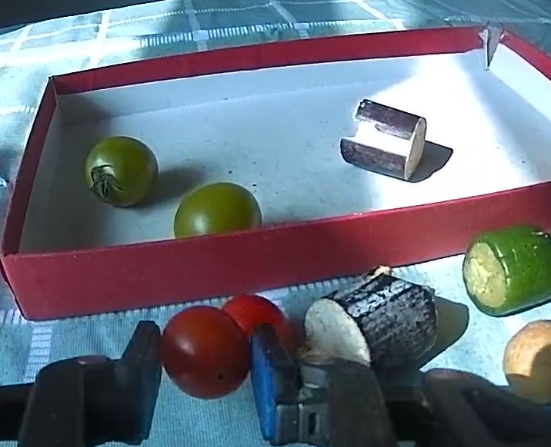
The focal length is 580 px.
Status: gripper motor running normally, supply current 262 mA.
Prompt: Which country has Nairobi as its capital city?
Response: Nairobi is the capital city of Kenya.

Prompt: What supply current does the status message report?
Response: 262 mA

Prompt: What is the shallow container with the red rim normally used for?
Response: Holding or storing items

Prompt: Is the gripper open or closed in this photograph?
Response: Partly open, with its fingers around an object

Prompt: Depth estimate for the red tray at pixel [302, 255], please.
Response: 217 mm

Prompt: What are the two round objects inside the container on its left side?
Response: They are two green tomatoes.

